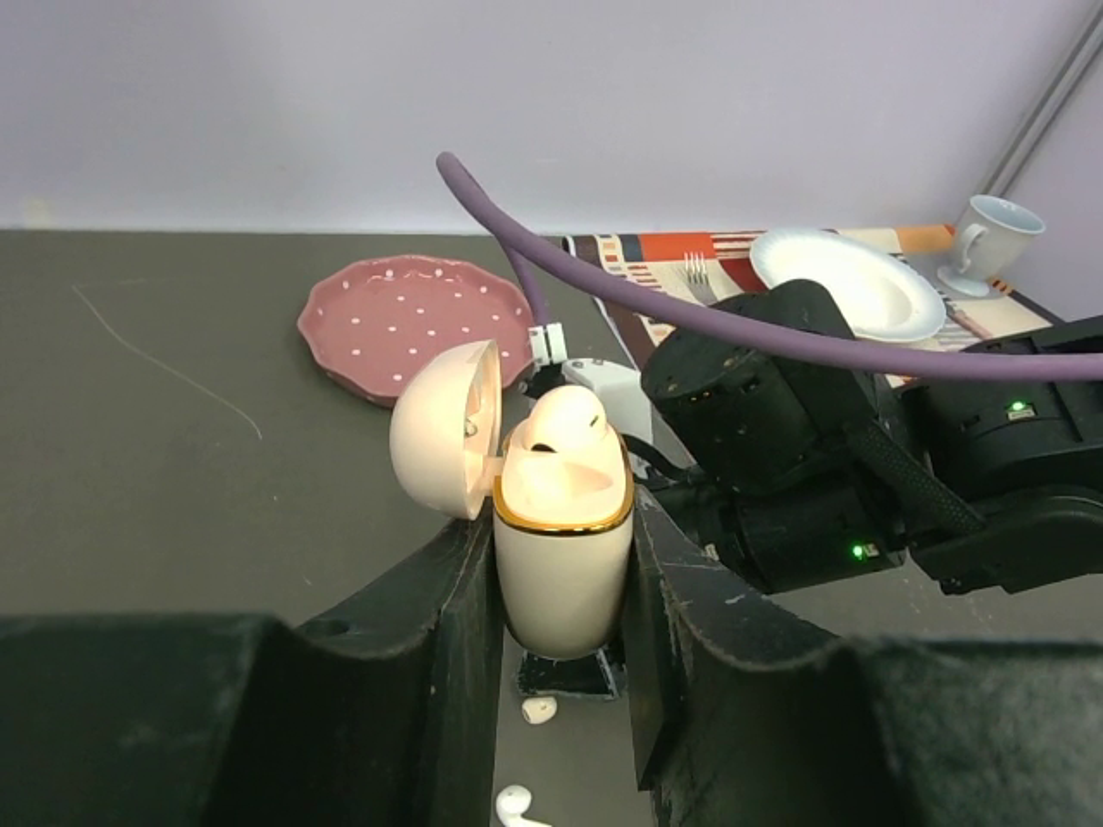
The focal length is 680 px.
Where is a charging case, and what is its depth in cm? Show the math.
Position in the image: (560, 503)
Edges: (435, 360), (619, 607)
Size in pixels = sqrt((619 - 435)^2 + (607 - 360)^2) = 308 px
Real size: about 5.1 cm
Depth = focal length * real size / size in pixels = 680 * 5.1 / 308 = 11.3 cm
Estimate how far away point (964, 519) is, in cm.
21.2
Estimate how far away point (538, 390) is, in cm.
31.8
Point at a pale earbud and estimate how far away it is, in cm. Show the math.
Position in the image: (569, 422)
Edges: (529, 418), (605, 418)
Size in pixels = 605 - 529 = 76 px
Real size: about 1.4 cm
Depth = focal length * real size / size in pixels = 680 * 1.4 / 76 = 12.5 cm
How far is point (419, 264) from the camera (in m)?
0.621
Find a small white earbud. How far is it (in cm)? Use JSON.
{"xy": [514, 800], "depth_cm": 32.5}
